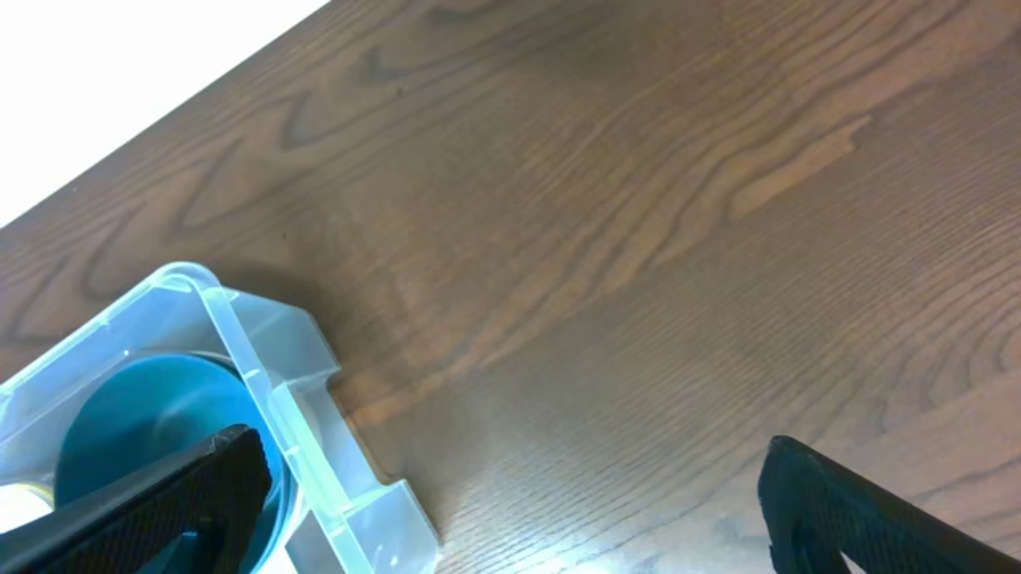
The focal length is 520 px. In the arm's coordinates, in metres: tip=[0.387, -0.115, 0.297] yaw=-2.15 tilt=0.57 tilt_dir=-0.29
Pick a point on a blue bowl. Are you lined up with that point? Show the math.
Blue bowl: pixel (176, 397)
Where the gripper would land: (578, 378)
Error right in the image: about -0.299 m
Error up in the image: about -0.018 m
Image right, in the arm's axes = (cos(yaw), sin(yaw)) = (cos(-2.15), sin(-2.15)) = (-0.547, -0.837)
Image up, in the arm's axes = (-sin(yaw), cos(yaw)) = (0.837, -0.547)
Move = error right * image right + error up * image up = -0.299 * (-0.547, -0.837) + (-0.018) * (0.837, -0.547) = (0.148, 0.260) m
Goal = tip + move = (0.387, -0.115) + (0.148, 0.260) = (0.535, 0.145) m
Length of the move = sqrt(0.148^2 + 0.260^2) = 0.299 m
Lined up (within 0.02 m)? 0.299 >= 0.02, so no
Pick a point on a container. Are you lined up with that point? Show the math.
Container: pixel (179, 316)
Where the gripper would land: (578, 378)
Error right in the image: about -0.266 m
Error up in the image: about 0.041 m
Image right, in the arm's axes = (cos(yaw), sin(yaw)) = (cos(-2.15), sin(-2.15)) = (-0.547, -0.837)
Image up, in the arm's axes = (-sin(yaw), cos(yaw)) = (0.837, -0.547)
Move = error right * image right + error up * image up = -0.266 * (-0.547, -0.837) + 0.041 * (0.837, -0.547) = (0.180, 0.200) m
Goal = tip + move = (0.387, -0.115) + (0.180, 0.200) = (0.567, 0.085) m
Length of the move = sqrt(0.180^2 + 0.200^2) = 0.269 m
Lined up (within 0.02 m)? 0.269 >= 0.02, so no
